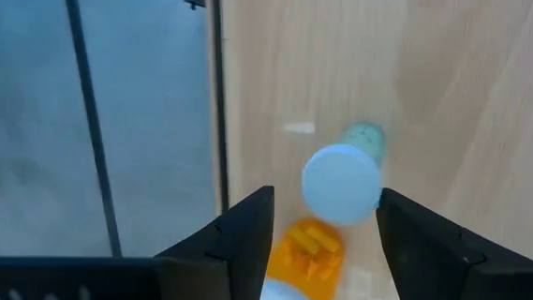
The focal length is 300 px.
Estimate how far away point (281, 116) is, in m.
0.17
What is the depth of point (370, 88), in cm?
15.0
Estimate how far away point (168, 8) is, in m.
1.17
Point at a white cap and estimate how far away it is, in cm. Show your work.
Location: (341, 178)
Edges: (341, 143), (341, 224)
Span in the image = 224 - 143 = 81 px
Actual span: about 2.6 cm
Distance from the camera = focal length * actual span / span in the image = 300 * 2.6 / 81 = 9.6 cm
